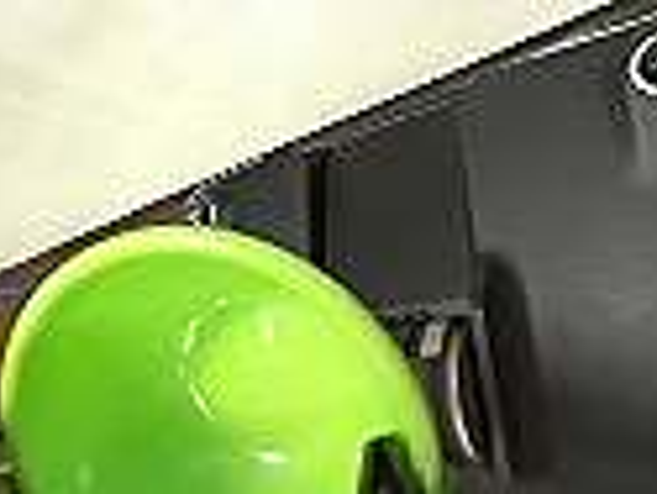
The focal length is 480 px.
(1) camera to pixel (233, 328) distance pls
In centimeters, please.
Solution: Maybe 15.9 centimeters.
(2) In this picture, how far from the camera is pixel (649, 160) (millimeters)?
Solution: That's 377 millimeters.
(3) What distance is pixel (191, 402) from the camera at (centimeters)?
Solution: 16.8 centimeters.
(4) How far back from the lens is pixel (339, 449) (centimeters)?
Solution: Roughly 15.0 centimeters.
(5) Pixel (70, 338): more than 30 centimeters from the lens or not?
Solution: no
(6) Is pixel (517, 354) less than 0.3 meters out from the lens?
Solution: no
